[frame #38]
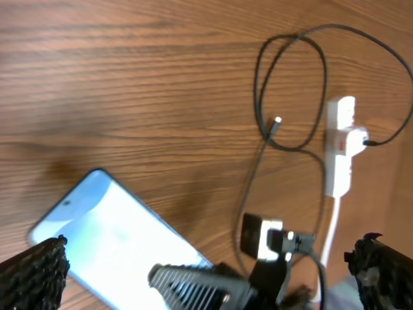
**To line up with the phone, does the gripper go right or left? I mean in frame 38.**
left

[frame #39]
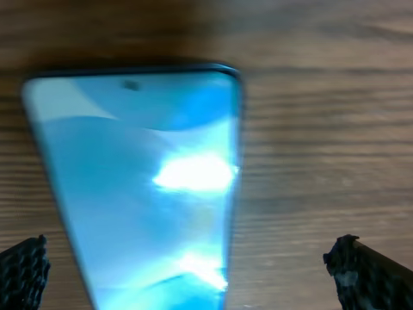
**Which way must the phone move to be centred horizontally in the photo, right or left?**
right

